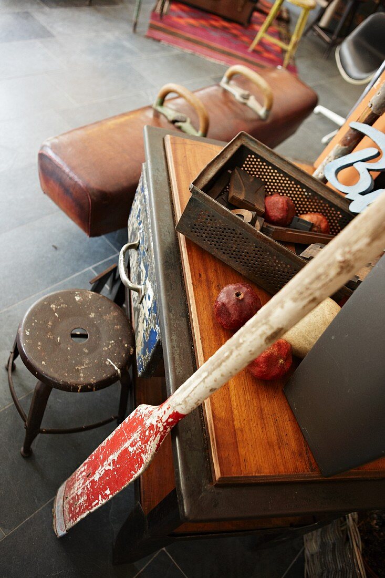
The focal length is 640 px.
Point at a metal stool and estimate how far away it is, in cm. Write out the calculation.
Pixel: (72, 353)
Opposite edges: (22, 454), (103, 296)
Size in pixels = √((103 − 22)² + (454 − 296)²) = 178 px
Actual size ≈ 45.9 cm
Depth = focal length × actual size / size in pixels = 640 × 45.9 / 178 = 165.0 cm
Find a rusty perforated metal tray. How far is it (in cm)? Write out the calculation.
Pixel: (243, 235)
Opposite edges: (191, 195), (337, 233)
Size in pixels = √((337 − 191)² + (233 − 195)²) = 151 px
Actual size ≈ 35.0 cm
Depth = focal length × actual size / size in pixels = 640 × 35.0 / 151 = 148.3 cm
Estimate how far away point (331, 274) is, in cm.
93.4
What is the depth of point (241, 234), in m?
1.423
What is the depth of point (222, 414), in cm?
126.7
